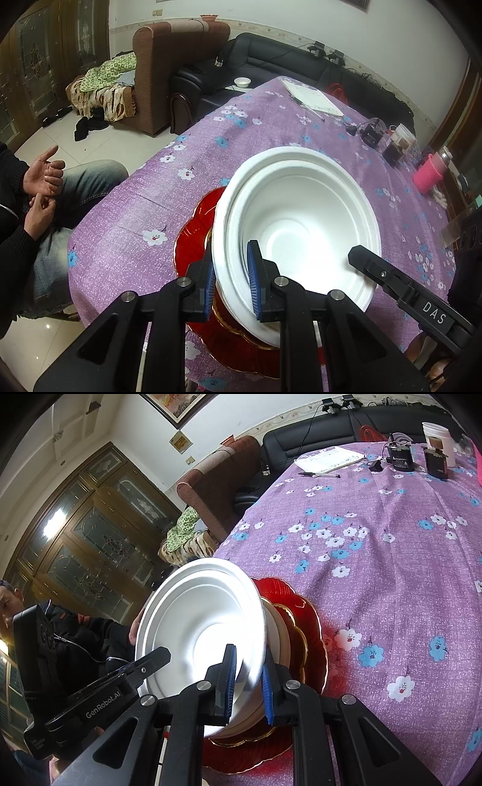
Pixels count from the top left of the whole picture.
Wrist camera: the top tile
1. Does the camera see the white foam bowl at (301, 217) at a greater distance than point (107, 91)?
no
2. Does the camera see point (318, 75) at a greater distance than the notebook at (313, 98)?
yes
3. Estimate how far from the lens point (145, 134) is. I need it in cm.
135.2 centimeters
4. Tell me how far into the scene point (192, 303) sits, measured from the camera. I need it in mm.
68 millimeters
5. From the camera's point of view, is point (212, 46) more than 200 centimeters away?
no
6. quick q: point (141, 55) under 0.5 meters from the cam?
no
